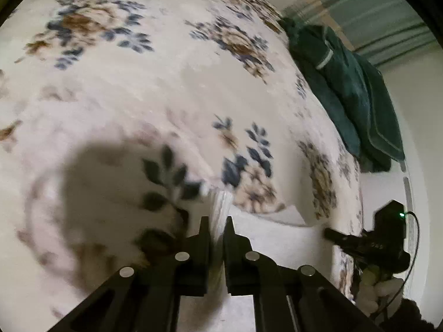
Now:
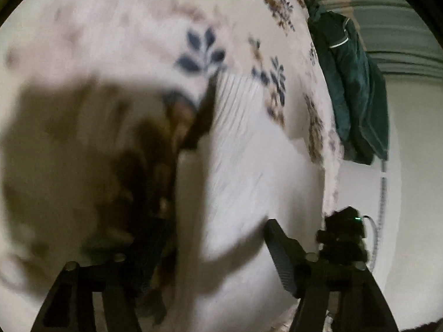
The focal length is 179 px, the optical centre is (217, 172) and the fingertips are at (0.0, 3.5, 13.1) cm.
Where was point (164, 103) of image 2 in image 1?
[140, 247]
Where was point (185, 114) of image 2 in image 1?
[159, 247]
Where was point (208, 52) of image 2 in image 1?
[169, 176]
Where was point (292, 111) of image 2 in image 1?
[285, 171]
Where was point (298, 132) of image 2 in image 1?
[296, 189]
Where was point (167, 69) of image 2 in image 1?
[134, 213]
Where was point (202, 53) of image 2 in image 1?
[163, 180]
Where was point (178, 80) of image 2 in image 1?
[147, 220]
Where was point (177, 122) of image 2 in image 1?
[154, 256]
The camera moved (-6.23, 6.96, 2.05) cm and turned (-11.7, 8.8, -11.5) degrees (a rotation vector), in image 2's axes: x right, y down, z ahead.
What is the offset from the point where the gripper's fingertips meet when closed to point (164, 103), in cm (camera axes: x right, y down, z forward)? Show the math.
In image 1: (140, 247)
Lens distortion: too large to triangulate
Depth by eye: about 11.6 cm
Right of the camera: about -3.8 cm
Down from the camera: about -4.8 cm
From the fingertips = (right, down, depth) - fingertips = (-3.8, -4.8, 11.6) - (0.0, 3.5, 13.1) = (-3.8, -8.3, -1.5) cm
Would the fingertips close on that exact spot? no
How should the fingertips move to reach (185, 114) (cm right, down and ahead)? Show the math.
In image 1: (159, 247)
Lens distortion: too large to triangulate
Depth by eye: about 13.1 cm
Right of the camera: about -2.5 cm
Down from the camera: about -4.5 cm
From the fingertips = (right, down, depth) - fingertips = (-2.5, -4.5, 13.1) - (0.0, 3.5, 13.1) = (-2.5, -8.0, 0.0) cm
Would the fingertips close on that exact spot? no
